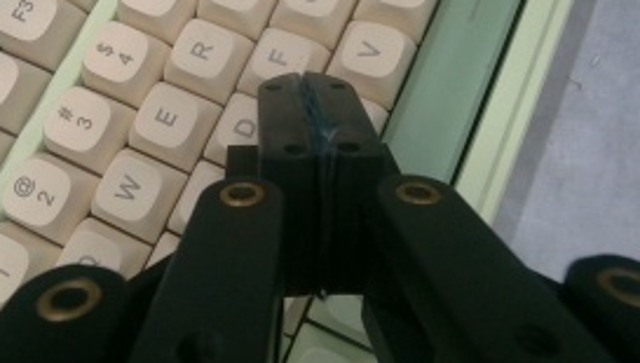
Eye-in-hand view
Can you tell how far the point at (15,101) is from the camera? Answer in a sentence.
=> The point at (15,101) lies at roughly 0.118m from the camera.
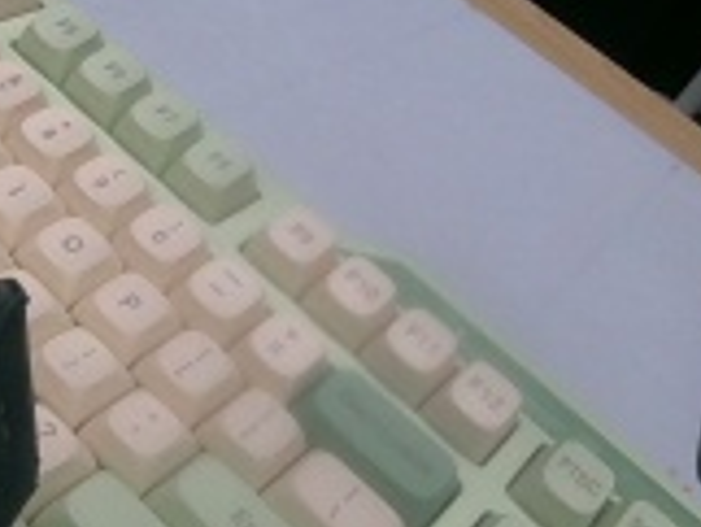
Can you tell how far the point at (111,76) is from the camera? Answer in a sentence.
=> The point at (111,76) lies at roughly 0.240m from the camera.
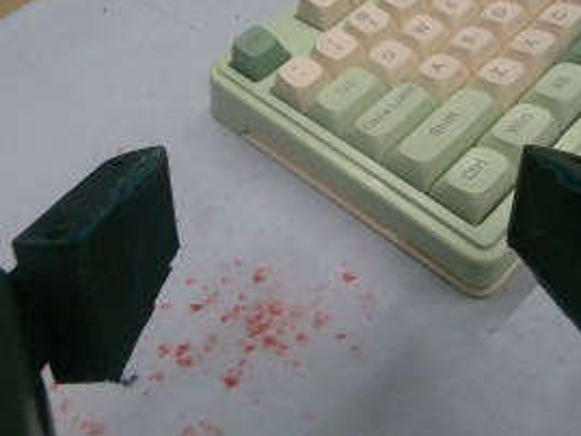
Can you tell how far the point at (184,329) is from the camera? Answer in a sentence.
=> The point at (184,329) lies at roughly 0.164m from the camera.
